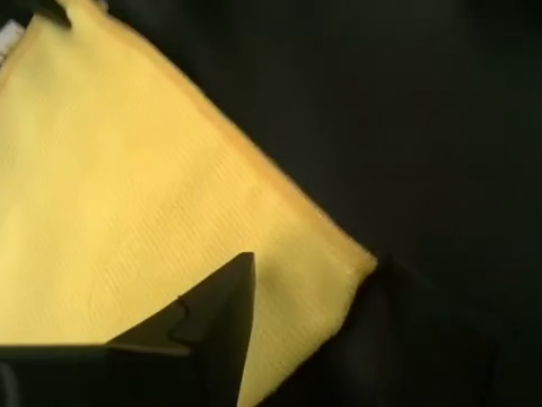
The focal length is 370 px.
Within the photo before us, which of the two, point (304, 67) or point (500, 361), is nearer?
point (500, 361)

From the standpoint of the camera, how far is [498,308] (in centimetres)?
9.4

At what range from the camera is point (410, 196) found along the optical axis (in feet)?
0.370

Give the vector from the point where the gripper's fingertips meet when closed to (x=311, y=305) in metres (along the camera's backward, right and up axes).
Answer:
(-0.001, -0.004, -0.011)

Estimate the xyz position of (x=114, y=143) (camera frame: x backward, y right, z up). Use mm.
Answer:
(-160, -67, 26)

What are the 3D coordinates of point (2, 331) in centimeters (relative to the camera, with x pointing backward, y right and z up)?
(-14.7, -10.5, -5.0)

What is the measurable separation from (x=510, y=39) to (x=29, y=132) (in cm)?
20.4

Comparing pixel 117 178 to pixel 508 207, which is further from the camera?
pixel 117 178

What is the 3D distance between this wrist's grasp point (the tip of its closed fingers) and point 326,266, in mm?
3

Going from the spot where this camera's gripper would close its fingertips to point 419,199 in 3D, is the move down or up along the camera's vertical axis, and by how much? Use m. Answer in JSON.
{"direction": "up", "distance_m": 0.021}

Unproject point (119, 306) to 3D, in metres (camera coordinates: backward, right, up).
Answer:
(-0.134, -0.054, -0.037)

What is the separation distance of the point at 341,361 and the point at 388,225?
43mm

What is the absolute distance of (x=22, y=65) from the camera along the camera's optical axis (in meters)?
0.190

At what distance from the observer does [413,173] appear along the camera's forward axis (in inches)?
4.52

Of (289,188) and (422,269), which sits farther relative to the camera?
(289,188)

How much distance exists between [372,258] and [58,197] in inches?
5.24

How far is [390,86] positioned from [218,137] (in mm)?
66

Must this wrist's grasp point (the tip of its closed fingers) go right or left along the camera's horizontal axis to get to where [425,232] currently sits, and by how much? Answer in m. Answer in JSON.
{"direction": "right", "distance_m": 0.031}

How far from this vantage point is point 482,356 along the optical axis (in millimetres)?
60

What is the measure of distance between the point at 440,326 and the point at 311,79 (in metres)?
0.101

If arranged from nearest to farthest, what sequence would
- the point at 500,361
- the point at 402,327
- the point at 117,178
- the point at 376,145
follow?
the point at 500,361 < the point at 402,327 < the point at 376,145 < the point at 117,178

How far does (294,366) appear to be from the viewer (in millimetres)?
106

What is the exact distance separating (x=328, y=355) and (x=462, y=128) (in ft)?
0.271

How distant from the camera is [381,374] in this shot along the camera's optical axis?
0.325 ft

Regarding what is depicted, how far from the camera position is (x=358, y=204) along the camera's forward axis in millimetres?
117

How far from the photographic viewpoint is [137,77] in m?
0.165

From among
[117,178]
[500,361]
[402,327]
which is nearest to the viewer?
[500,361]
